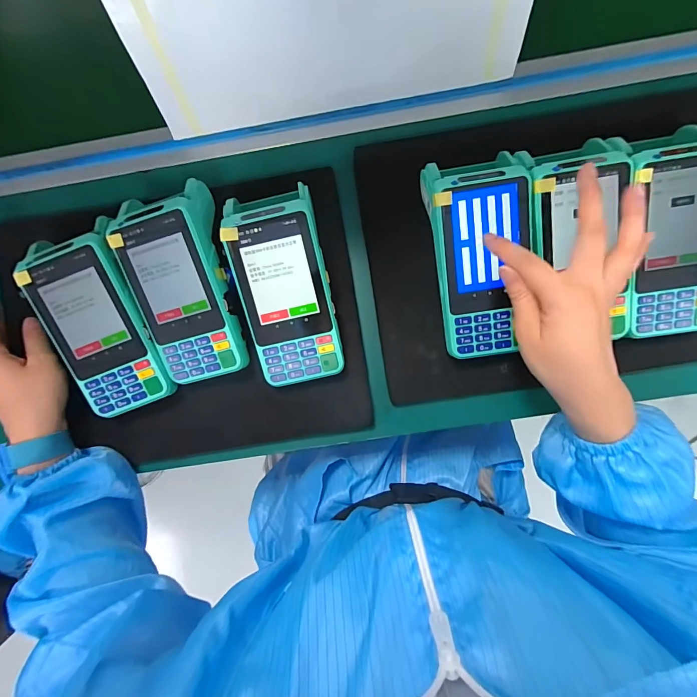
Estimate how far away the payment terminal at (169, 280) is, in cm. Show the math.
Opposite edges: (153, 202), (216, 377)
True size: about 16.4 cm
Size in pixels = sqrt((216 - 153)^2 + (377 - 202)^2) = 186 px
Focal length: about 380 px
Depth = focal length * true size / size in pixels = 380 * 16.4 / 186 = 33.5 cm
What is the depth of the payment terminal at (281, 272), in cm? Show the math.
Opposite edges: (261, 198), (301, 382)
True size: about 16.5 cm
Size in pixels = sqrt((301 - 261)^2 + (382 - 198)^2) = 188 px
Depth = focal length * true size / size in pixels = 380 * 16.5 / 188 = 33.4 cm
